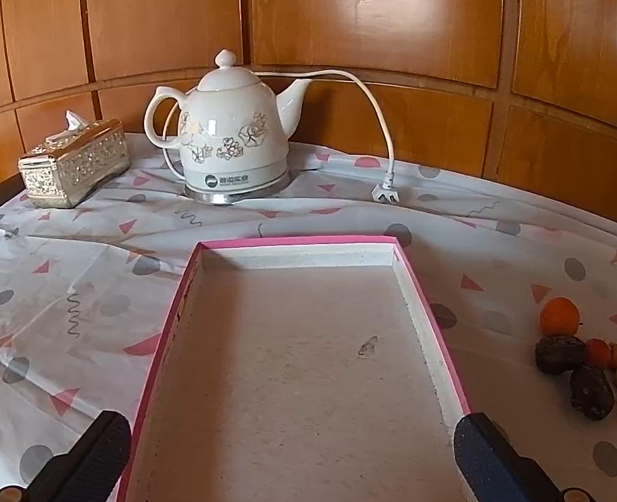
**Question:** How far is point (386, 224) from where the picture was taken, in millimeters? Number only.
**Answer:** 408

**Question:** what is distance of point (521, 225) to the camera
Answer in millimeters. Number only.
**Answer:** 402

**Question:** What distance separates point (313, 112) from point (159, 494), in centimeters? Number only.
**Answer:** 53.8

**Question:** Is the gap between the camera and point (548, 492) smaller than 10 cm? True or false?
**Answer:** true

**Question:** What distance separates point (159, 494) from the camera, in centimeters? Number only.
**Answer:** 17.3

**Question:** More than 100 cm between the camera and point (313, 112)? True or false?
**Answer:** false

